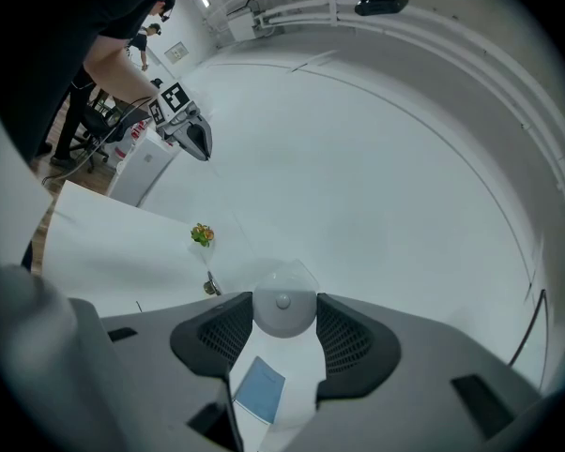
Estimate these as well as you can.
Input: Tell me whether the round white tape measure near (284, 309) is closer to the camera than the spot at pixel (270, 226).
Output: Yes
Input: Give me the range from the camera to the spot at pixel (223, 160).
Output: 77.9 centimetres
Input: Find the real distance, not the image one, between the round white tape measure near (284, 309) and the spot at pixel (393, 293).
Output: 55.7 centimetres
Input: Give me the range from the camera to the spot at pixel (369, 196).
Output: 52.7 centimetres
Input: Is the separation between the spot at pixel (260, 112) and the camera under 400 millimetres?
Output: No
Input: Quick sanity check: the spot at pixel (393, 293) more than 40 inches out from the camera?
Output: No
